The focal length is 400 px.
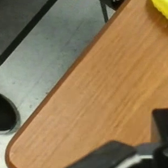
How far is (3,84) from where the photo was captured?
111.5 cm

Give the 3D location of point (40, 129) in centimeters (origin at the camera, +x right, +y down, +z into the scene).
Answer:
(-3.2, 3.5, 30.3)

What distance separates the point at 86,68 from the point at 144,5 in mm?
69

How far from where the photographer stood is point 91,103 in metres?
0.304

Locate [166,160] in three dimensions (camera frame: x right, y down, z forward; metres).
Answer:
(0.025, 0.023, 0.119)

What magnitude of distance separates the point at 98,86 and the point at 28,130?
0.063 meters

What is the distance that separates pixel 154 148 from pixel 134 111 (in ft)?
0.552

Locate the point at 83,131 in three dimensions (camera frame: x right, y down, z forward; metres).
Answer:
(0.000, 0.036, 0.299)

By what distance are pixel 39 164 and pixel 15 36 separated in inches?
5.47

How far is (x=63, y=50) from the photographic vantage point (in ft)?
3.665

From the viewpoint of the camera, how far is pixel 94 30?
1.122 m

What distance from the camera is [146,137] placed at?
0.292 metres

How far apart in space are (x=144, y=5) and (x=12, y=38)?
5.31 inches

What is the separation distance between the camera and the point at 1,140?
1071mm

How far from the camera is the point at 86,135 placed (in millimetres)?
298

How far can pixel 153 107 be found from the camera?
29.6 cm

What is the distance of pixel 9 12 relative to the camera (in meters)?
0.389
